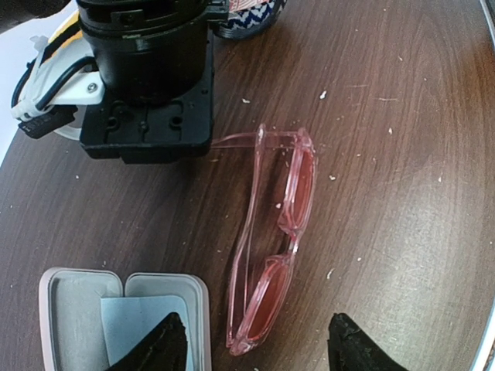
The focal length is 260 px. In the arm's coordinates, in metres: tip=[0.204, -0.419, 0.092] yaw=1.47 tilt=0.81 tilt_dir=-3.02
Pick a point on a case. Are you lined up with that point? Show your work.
Case: pixel (71, 293)
Where the gripper would land if it went straight down: (283, 310)
Gap right in the image: about -0.133 m
Gap up in the image: about 0.002 m
Image right, in the arm's axes = (cos(yaw), sin(yaw)) = (cos(1.47), sin(1.47)) = (0.101, 0.995)
Image up, in the arm's axes = (-sin(yaw), cos(yaw)) = (-0.995, 0.101)
Move = gap right * image right + gap up * image up = -0.133 * (0.101, 0.995) + 0.002 * (-0.995, 0.101) = (-0.015, -0.132) m
Target = tip + move = (0.204, -0.419) + (-0.015, -0.132) = (0.189, -0.551) m
Length of the move = sqrt((-0.015)^2 + (-0.132)^2) = 0.133 m
Lined up (within 0.02 m)? 0.133 >= 0.02, so no
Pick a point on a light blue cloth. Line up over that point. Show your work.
Light blue cloth: pixel (129, 318)
Where the gripper would land if it went straight down: (283, 310)
Gap right in the image: about -0.114 m
Gap up in the image: about -0.014 m
Image right, in the arm's axes = (cos(yaw), sin(yaw)) = (cos(1.47), sin(1.47)) = (0.101, 0.995)
Image up, in the arm's axes = (-sin(yaw), cos(yaw)) = (-0.995, 0.101)
Move = gap right * image right + gap up * image up = -0.114 * (0.101, 0.995) + (-0.014) * (-0.995, 0.101) = (0.002, -0.115) m
Target = tip + move = (0.204, -0.419) + (0.002, -0.115) = (0.206, -0.534) m
Length of the move = sqrt(0.002^2 + (-0.115)^2) = 0.115 m
Already lined up (within 0.02 m)? 0.115 >= 0.02, so no
